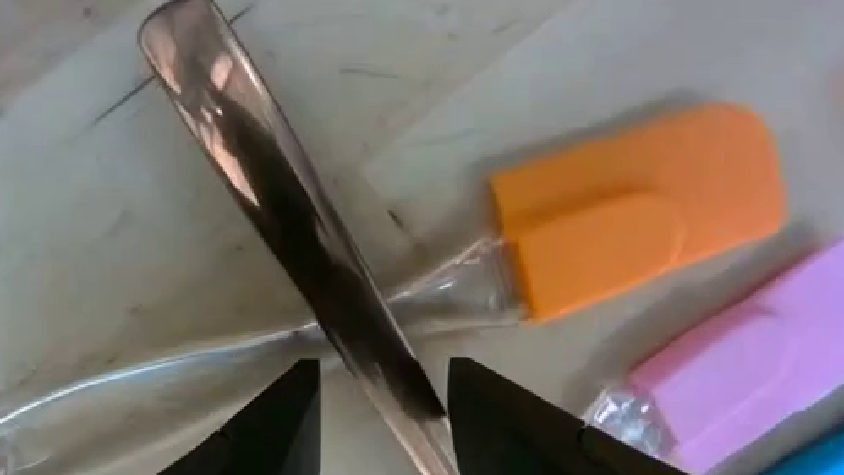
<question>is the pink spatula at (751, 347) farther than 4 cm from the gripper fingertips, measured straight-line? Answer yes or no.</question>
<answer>yes</answer>
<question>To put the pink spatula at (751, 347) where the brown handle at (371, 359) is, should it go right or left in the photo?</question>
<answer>left</answer>
